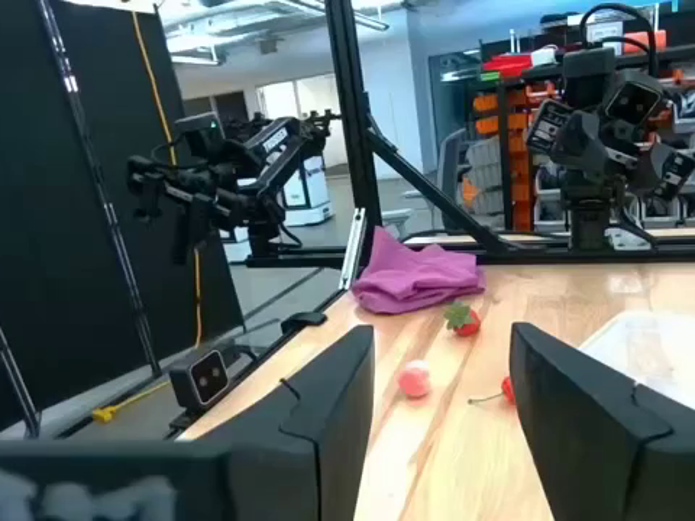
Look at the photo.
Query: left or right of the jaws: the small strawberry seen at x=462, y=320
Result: Right
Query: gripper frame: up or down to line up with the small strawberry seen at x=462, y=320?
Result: Down
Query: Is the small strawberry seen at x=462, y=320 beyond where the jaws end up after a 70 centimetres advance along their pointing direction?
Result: No
